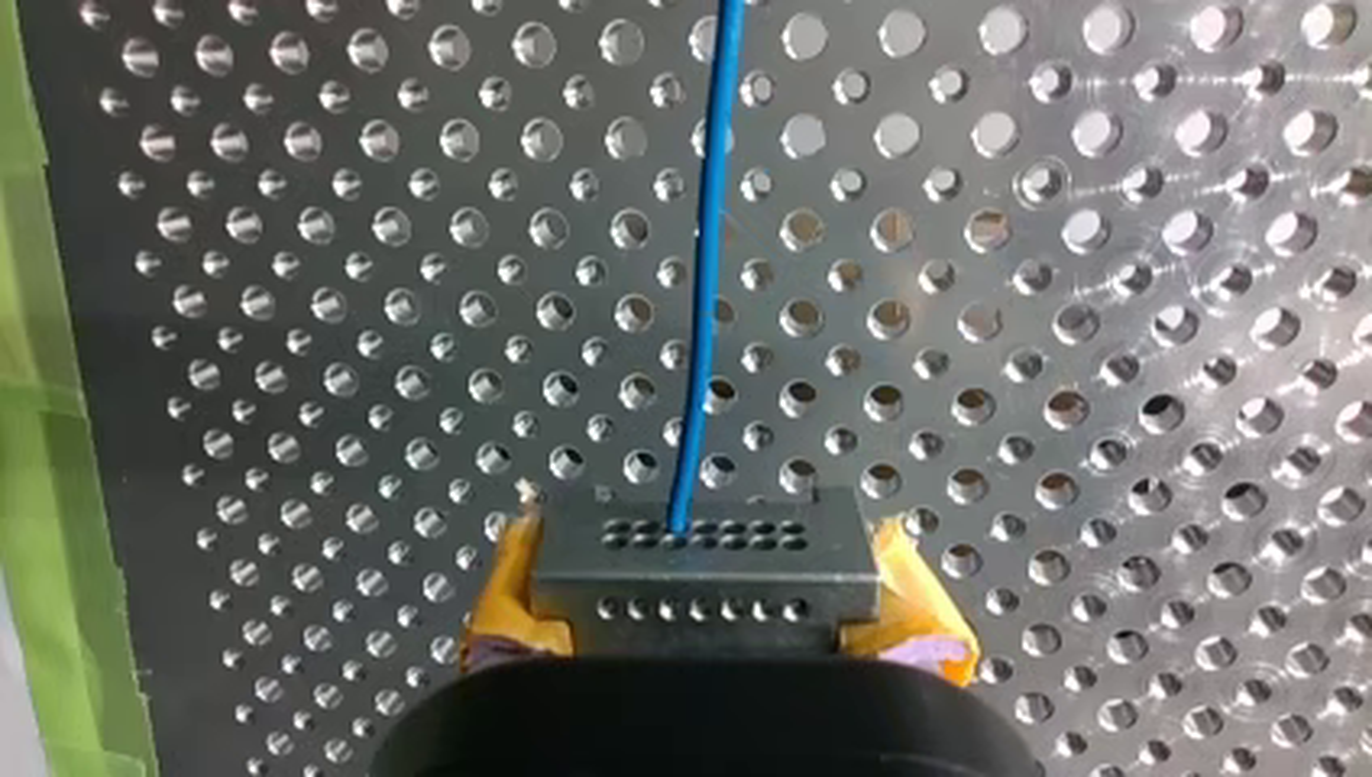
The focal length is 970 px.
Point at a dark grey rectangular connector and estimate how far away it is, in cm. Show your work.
Position in the image: (745, 590)
Edges: (535, 571), (875, 571)
Apparent size = 875 - 535 = 340 px
Actual size ~ 4.0 cm
Depth = focal length * actual size / apparent size = 970 * 4.0 / 340 = 11.4 cm
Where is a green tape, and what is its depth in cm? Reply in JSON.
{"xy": [59, 568], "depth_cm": 29.8}
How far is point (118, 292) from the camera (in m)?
0.26
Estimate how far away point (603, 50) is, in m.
0.21
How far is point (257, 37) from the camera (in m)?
0.23
